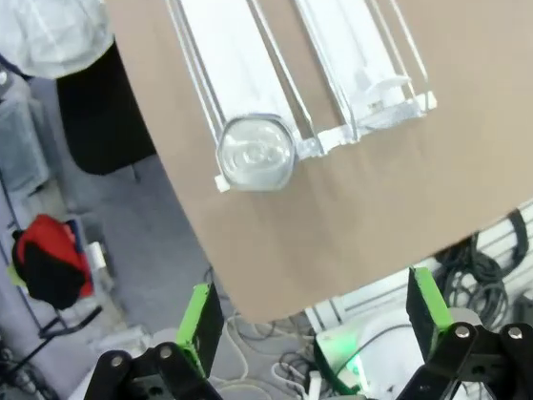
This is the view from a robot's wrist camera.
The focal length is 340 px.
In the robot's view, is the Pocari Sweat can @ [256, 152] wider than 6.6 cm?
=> No
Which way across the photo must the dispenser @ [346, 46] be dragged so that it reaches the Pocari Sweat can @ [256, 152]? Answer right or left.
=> Left
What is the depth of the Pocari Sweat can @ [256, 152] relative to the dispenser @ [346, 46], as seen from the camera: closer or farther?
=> Closer
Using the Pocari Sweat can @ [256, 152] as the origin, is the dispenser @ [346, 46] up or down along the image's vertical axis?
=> Up
